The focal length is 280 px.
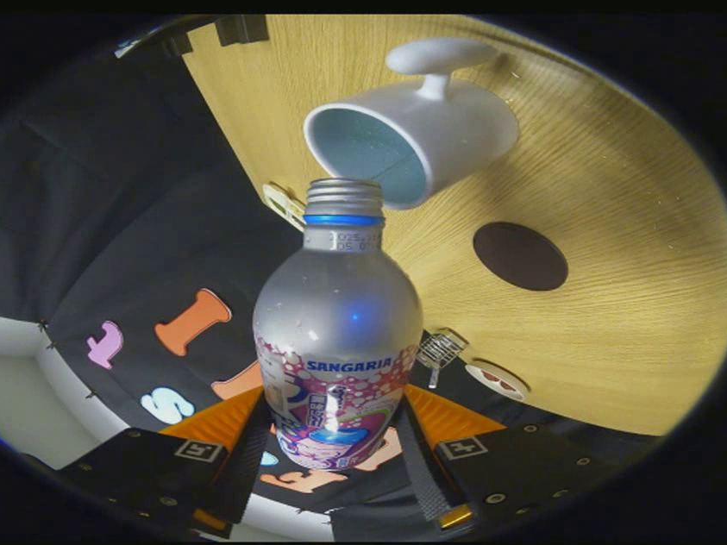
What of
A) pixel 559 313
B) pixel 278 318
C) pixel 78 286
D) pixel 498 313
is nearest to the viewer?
pixel 278 318

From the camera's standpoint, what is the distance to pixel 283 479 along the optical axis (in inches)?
24.33

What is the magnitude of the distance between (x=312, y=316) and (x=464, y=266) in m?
0.207

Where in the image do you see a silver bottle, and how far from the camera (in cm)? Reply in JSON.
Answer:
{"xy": [337, 331], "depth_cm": 7.8}

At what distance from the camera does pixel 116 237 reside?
1.921ft

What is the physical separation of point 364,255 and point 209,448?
8.7 cm

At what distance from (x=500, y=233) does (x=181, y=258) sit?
73.9cm

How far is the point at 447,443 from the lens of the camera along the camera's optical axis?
0.071 metres

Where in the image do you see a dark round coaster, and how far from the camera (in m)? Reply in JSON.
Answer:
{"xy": [520, 257], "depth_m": 0.185}

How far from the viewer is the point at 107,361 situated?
1.809 ft

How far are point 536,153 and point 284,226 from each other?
2.230 ft

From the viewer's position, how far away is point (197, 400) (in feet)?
2.014

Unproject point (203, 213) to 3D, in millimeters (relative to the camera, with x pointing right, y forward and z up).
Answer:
(-423, 662, 192)

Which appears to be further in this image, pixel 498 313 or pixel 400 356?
pixel 498 313

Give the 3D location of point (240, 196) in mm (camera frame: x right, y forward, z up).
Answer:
(-326, 690, 244)

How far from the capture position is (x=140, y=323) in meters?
0.596

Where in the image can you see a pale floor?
[15, 390]

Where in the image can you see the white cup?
(428,132)

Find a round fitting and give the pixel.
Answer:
(496, 380)

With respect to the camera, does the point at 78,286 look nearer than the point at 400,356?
No

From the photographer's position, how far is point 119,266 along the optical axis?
587 mm

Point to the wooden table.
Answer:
[610,331]

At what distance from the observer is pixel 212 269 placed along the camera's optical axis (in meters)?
0.662
